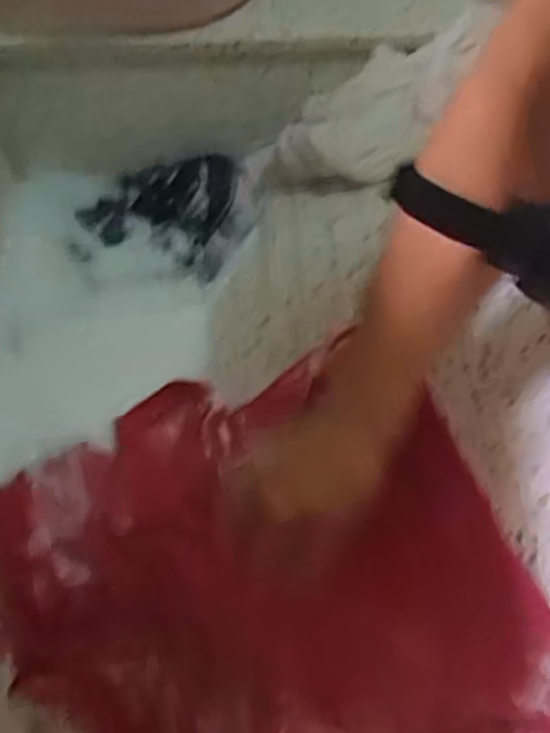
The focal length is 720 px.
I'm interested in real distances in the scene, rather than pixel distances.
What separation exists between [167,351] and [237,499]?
191 millimetres

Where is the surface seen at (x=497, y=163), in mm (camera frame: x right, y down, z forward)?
(103, -94, 327)

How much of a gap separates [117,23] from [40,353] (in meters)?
0.290

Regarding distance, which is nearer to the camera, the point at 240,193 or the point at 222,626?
the point at 222,626

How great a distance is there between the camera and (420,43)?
0.633m

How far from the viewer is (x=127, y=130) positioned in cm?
72.3

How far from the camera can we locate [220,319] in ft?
2.163

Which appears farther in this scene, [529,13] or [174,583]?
[174,583]

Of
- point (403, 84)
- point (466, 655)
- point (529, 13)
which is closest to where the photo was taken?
point (529, 13)

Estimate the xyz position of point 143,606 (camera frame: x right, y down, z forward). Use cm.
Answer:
(-9.1, 16.8, 51.4)

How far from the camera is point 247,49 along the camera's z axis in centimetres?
64.5

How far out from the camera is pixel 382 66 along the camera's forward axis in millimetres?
613

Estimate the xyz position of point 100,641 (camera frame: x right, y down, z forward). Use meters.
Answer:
(-0.120, 0.191, 0.510)

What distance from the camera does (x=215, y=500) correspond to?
54.2 cm

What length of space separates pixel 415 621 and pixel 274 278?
1.079 feet

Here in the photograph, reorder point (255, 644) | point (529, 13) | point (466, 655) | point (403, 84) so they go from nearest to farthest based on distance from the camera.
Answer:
1. point (529, 13)
2. point (466, 655)
3. point (255, 644)
4. point (403, 84)

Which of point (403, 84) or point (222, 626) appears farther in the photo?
point (403, 84)

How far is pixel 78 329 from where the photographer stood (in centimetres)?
67.4

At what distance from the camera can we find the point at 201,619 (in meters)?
0.504

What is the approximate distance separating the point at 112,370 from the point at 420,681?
37.7 cm

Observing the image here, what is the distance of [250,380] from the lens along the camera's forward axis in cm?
60.6

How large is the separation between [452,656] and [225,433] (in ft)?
0.815

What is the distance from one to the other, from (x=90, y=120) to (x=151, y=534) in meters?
0.410
